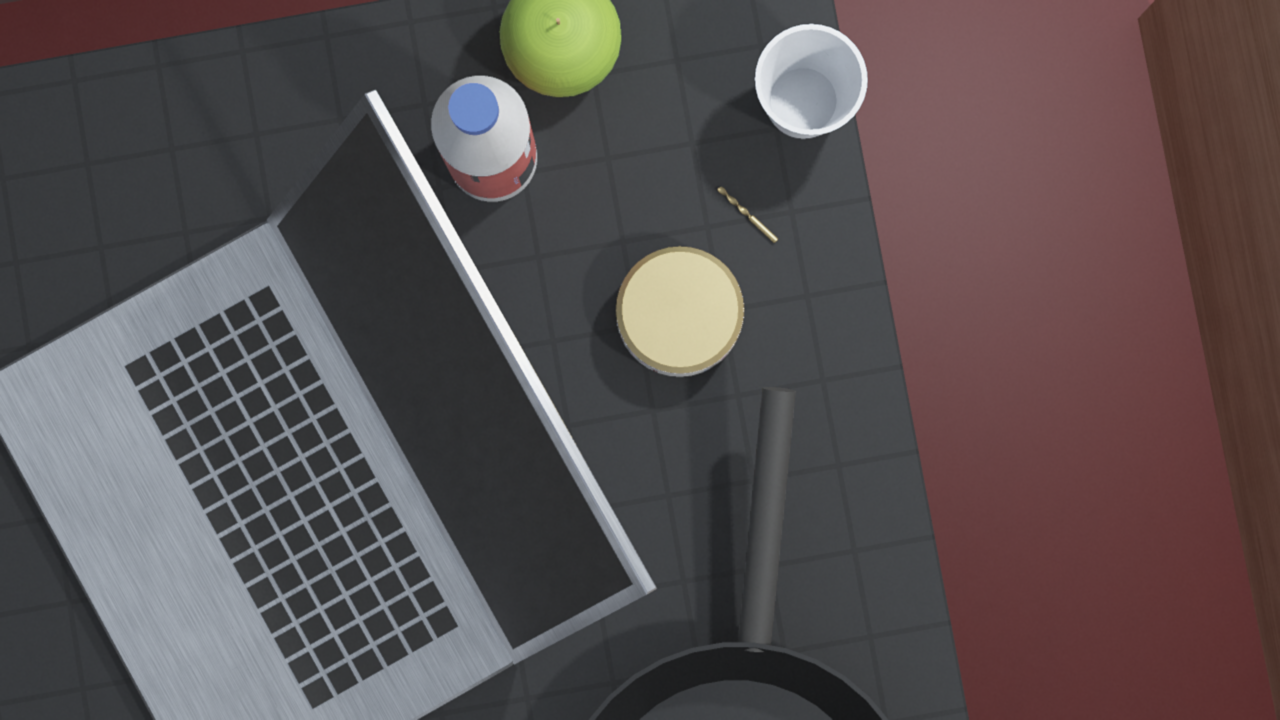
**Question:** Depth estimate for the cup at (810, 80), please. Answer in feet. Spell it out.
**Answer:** Five feet.

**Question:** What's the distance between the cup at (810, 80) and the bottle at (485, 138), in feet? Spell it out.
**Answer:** One foot.

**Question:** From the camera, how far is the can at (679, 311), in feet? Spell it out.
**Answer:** Five feet.

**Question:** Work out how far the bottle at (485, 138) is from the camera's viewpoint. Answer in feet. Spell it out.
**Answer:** Five feet.

